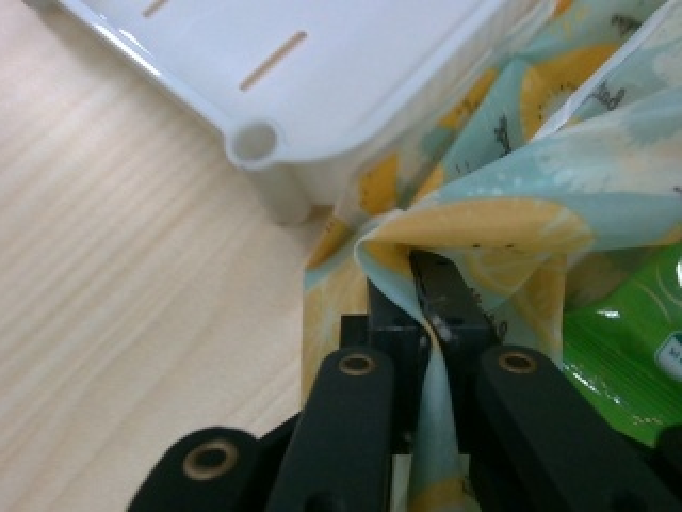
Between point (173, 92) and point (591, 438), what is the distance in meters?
0.139

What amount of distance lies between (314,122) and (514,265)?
0.099 meters

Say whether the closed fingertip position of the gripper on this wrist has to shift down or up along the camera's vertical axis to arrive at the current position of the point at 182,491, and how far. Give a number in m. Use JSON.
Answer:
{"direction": "down", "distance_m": 0.020}

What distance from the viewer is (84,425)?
0.142m

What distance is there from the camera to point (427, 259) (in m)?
0.093

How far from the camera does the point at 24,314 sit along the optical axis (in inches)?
6.25

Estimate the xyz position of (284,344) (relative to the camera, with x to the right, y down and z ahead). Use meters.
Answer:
(-0.017, 0.027, 0.142)

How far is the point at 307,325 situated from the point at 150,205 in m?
0.074

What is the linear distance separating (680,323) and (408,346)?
2.43 inches

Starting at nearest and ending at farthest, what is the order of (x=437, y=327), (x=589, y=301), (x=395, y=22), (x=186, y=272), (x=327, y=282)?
(x=437, y=327)
(x=589, y=301)
(x=327, y=282)
(x=186, y=272)
(x=395, y=22)

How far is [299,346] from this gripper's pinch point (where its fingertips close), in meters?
0.047

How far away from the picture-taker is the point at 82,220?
0.169m

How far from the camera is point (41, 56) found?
20.3cm

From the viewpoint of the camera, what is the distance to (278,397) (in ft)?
0.448

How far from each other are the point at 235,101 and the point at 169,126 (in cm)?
2.8

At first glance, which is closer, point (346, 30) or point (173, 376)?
point (173, 376)

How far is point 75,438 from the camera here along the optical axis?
14.1 centimetres

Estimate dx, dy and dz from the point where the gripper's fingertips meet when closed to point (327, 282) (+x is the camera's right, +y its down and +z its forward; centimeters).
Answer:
(-2.1, 0.1, 2.2)

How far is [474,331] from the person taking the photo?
0.241 feet

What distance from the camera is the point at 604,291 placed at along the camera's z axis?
102 mm

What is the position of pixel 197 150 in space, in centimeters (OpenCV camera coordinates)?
(-5.3, -3.9, 17.3)

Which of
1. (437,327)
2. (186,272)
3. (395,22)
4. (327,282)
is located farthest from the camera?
(395,22)

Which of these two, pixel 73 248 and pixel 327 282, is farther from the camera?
pixel 73 248

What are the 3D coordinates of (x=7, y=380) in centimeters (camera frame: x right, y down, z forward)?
(-10.5, 3.9, 15.1)

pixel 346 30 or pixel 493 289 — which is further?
pixel 346 30

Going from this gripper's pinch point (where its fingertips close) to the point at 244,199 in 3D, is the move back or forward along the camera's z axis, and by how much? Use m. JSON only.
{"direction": "forward", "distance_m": 0.051}

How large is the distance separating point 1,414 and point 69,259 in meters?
0.052
